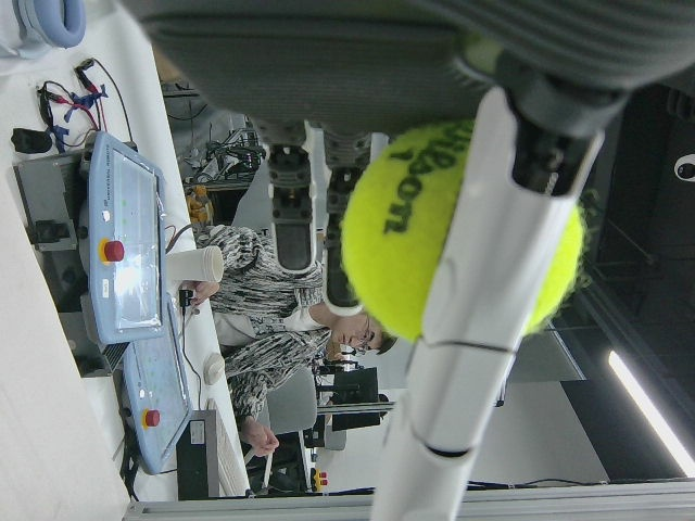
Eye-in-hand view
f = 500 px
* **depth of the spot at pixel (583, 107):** 3.1in.
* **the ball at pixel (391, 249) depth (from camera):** 5.2in.
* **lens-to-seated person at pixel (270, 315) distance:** 67.4in.
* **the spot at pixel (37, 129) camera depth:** 27.9in.
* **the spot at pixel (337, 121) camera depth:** 5.2in.
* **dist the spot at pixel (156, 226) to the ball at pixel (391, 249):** 32.2in.
